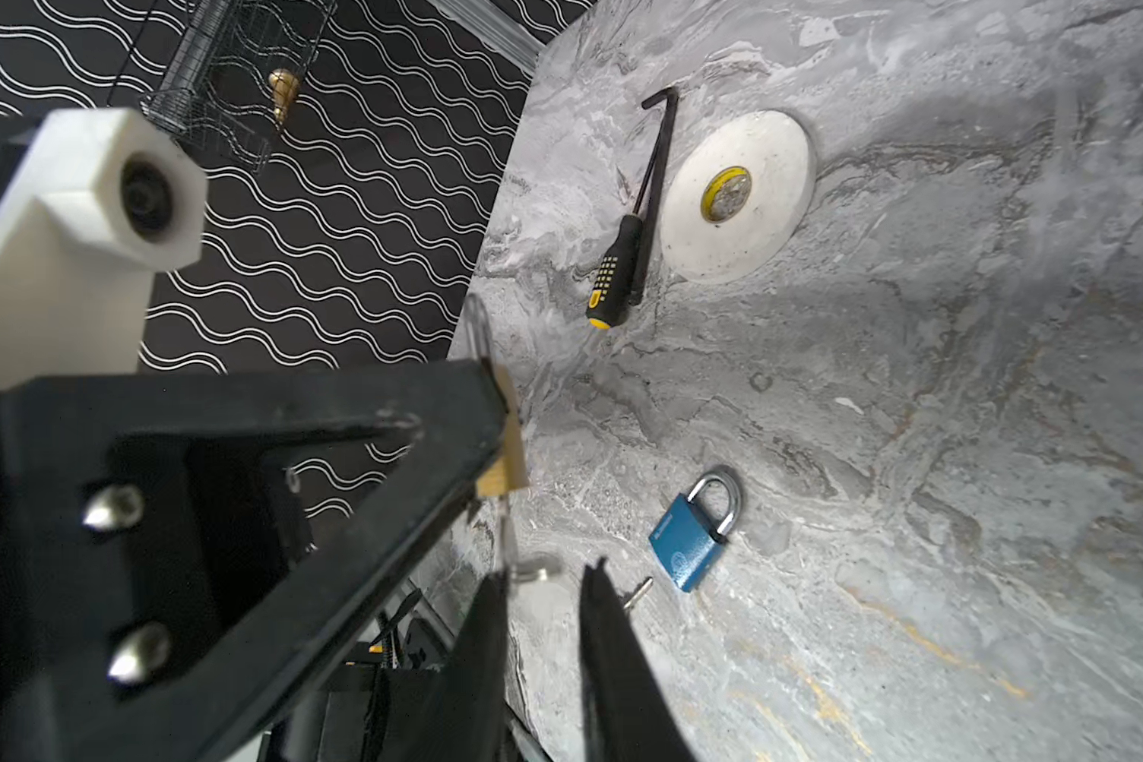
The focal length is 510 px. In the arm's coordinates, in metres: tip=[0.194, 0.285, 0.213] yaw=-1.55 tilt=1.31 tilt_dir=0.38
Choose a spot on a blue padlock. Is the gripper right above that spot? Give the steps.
Blue padlock: pixel (688, 544)
Going straight down, the gripper lands at: (968, 663)
Offset right in the image ≈ -0.107 m
Offset up in the image ≈ 0.060 m
Image right, in the arm's axes = (cos(yaw), sin(yaw)) = (cos(-1.55), sin(-1.55)) = (0.021, -1.000)
Image up, in the arm's axes = (-sin(yaw), cos(yaw)) = (1.000, 0.021)
Move = offset right × image right + offset up × image up = -0.107 × (0.021, -1.000) + 0.060 × (1.000, 0.021) = (0.058, 0.108) m
Target = tip + move = (0.194, 0.285) + (0.058, 0.108) = (0.252, 0.393) m
Length of the move = √(0.058² + 0.108²) = 0.123 m
Lined up (within 0.02 m)? 0.123 ≥ 0.02, so no
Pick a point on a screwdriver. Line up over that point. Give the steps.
Screwdriver: pixel (622, 269)
Going straight down, the gripper lands at: (968, 663)
Offset right in the image ≈ -0.119 m
Offset up in the image ≈ 0.259 m
Image right, in the arm's axes = (cos(yaw), sin(yaw)) = (cos(-1.55), sin(-1.55)) = (0.021, -1.000)
Image up, in the arm's axes = (-sin(yaw), cos(yaw)) = (1.000, 0.021)
Move = offset right × image right + offset up × image up = -0.119 × (0.021, -1.000) + 0.259 × (1.000, 0.021) = (0.257, 0.124) m
Target = tip + move = (0.194, 0.285) + (0.257, 0.124) = (0.451, 0.409) m
Length of the move = √(0.257² + 0.124²) = 0.285 m
Lined up before moving (within 0.02 m)? 0.285 ≥ 0.02, so no
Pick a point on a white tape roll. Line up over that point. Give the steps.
White tape roll: pixel (723, 234)
Going straight down, the gripper lands at: (968, 663)
Offset right in the image ≈ -0.034 m
Offset up in the image ≈ 0.233 m
Image right, in the arm's axes = (cos(yaw), sin(yaw)) = (cos(-1.55), sin(-1.55)) = (0.021, -1.000)
Image up, in the arm's axes = (-sin(yaw), cos(yaw)) = (1.000, 0.021)
Move = offset right × image right + offset up × image up = -0.034 × (0.021, -1.000) + 0.233 × (1.000, 0.021) = (0.232, 0.039) m
Target = tip + move = (0.194, 0.285) + (0.232, 0.039) = (0.426, 0.324) m
Length of the move = √(0.232² + 0.039²) = 0.235 m
Lined up before moving (within 0.02 m)? 0.235 ≥ 0.02, so no
